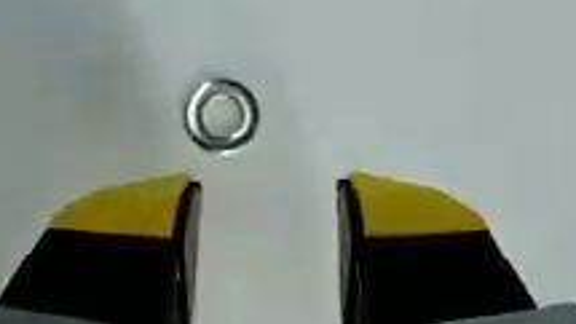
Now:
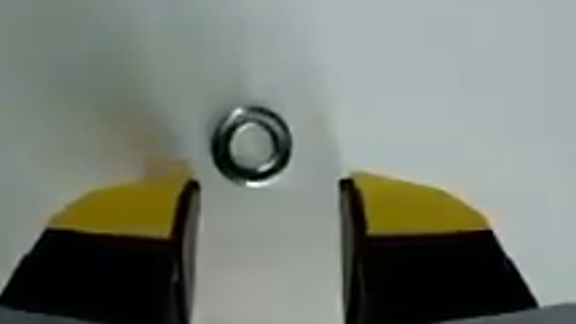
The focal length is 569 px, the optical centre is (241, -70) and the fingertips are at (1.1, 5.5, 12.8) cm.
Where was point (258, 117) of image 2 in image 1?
[225, 89]
